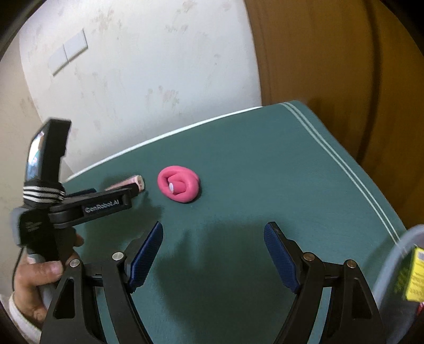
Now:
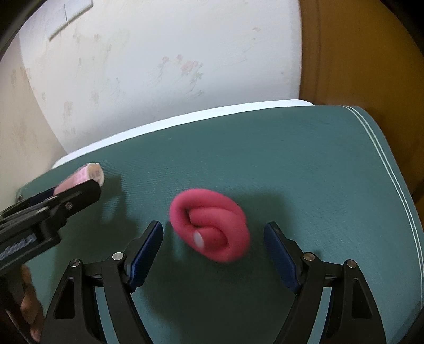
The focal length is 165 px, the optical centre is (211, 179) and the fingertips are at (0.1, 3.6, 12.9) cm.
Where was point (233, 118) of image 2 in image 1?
[204, 126]
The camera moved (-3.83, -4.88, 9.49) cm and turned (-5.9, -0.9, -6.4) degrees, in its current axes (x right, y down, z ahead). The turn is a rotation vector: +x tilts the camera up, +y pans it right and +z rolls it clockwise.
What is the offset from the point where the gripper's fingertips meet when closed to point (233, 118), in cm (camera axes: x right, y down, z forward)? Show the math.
In image 1: (204, 126)
Lens distortion: too large to triangulate
Depth: about 18.9 cm
Right of the camera: about 2.6 cm
Down from the camera: about -7.4 cm
From the fingertips = (right, down, depth) - fingertips = (2.6, -7.4, 18.9) - (0.1, 3.6, 12.9) = (2.5, -11.0, 6.0) cm
Between the fingers? no
